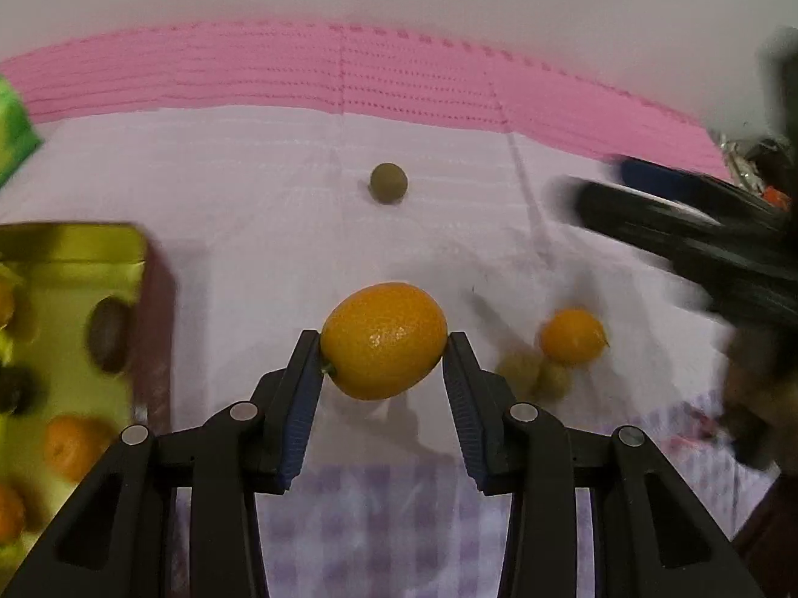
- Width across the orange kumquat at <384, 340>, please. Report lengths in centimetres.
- Around 3.9 centimetres across.
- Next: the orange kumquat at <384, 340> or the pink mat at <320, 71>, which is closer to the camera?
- The orange kumquat, I think.
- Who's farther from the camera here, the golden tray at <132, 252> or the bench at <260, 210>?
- The bench is farther.
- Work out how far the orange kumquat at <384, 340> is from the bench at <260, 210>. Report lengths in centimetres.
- 15.2 centimetres or so.
